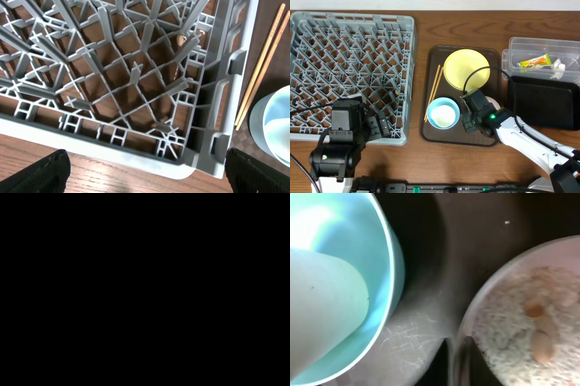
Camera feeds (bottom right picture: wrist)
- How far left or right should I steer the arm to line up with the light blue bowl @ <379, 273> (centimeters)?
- 5.4 centimeters to the left
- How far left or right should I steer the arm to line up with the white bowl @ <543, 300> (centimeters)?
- 5.9 centimeters to the right
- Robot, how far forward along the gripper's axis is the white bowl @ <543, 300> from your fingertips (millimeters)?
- 31 millimeters
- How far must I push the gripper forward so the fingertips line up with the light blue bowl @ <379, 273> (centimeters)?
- 4.5 centimeters
